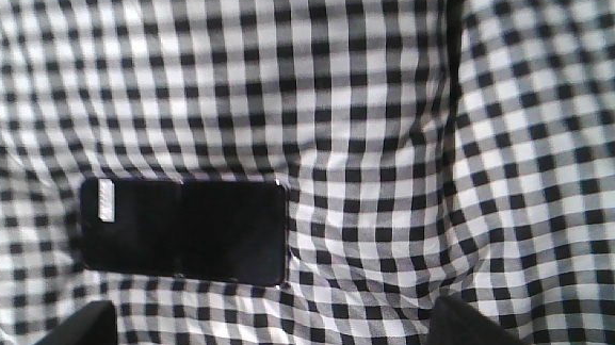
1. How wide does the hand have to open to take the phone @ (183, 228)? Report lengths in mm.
Around 69 mm across.
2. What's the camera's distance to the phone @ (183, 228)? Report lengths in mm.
About 387 mm.
